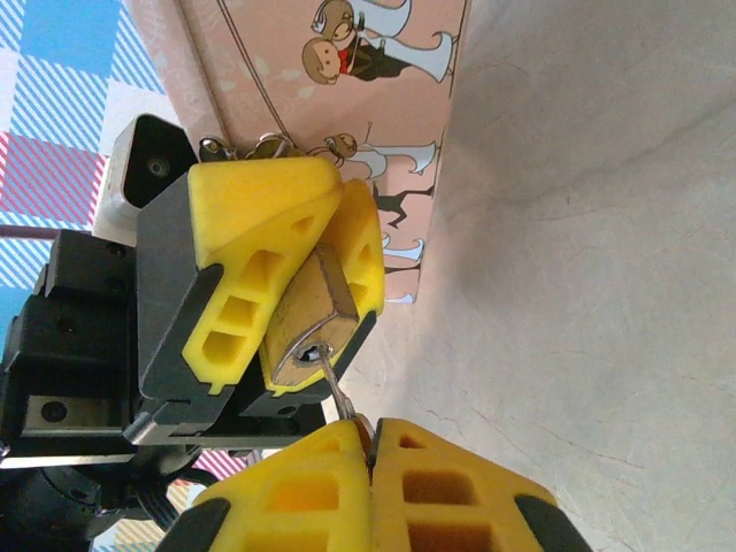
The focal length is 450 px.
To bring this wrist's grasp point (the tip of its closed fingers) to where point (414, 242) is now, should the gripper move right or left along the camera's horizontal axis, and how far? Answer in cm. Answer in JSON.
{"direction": "right", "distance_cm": 2.0}

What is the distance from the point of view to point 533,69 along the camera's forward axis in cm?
22.4

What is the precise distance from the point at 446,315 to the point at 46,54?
537 mm

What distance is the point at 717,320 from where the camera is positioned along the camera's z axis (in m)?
0.13

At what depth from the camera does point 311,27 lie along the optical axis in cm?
11.5

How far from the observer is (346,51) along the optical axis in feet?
0.39

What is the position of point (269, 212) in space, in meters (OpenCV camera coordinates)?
(-0.021, -0.015, 0.104)

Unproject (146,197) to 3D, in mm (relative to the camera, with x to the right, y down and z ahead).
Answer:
(-81, -30, 170)

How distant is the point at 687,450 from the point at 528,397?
6.5 cm

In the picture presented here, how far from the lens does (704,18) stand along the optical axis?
0.15 m

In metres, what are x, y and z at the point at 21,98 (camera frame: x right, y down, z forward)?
(-0.378, -0.199, 0.496)

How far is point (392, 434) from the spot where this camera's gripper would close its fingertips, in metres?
0.01

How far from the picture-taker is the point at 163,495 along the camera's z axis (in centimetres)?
15.8

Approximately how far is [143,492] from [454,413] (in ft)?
0.49

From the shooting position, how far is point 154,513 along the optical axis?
5.99 inches

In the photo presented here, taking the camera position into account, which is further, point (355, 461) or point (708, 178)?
point (708, 178)

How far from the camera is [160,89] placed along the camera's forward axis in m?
0.54

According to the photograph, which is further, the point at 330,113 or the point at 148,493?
the point at 148,493

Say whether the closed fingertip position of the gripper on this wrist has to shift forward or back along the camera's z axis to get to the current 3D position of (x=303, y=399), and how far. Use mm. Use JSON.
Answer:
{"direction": "forward", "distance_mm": 48}

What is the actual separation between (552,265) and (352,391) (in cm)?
21.6

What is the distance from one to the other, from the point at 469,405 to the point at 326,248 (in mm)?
149

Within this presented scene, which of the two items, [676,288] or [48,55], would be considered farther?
[48,55]

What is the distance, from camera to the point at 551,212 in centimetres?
19.9

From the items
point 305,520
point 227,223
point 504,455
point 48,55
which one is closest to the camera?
point 305,520

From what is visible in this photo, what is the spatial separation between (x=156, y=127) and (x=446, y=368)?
185 mm

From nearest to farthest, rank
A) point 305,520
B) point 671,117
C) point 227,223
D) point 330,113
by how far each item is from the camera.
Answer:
1. point 305,520
2. point 227,223
3. point 330,113
4. point 671,117

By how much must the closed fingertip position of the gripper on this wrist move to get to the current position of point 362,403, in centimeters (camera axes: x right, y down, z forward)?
(-0.1, 6.0, 24.9)
